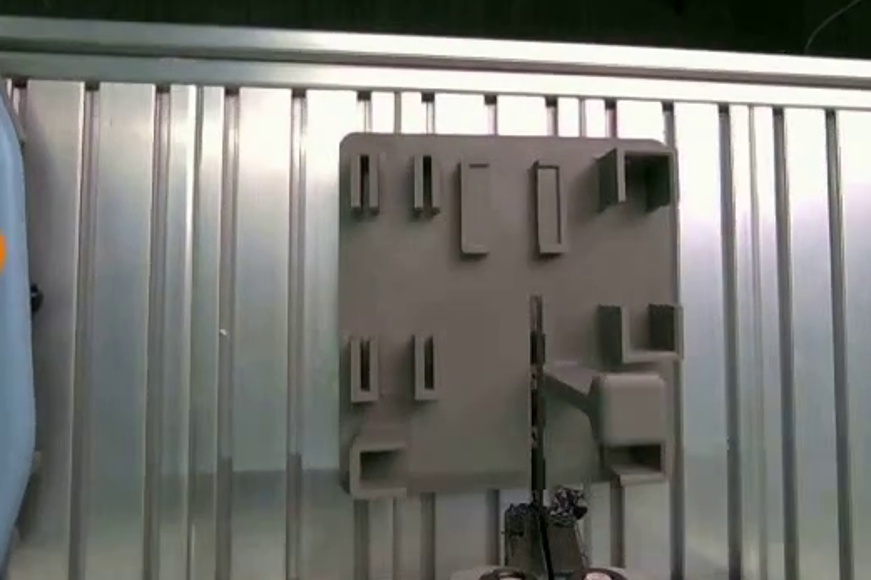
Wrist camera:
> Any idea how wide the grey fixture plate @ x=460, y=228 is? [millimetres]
200 mm
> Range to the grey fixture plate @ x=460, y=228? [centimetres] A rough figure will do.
41 cm
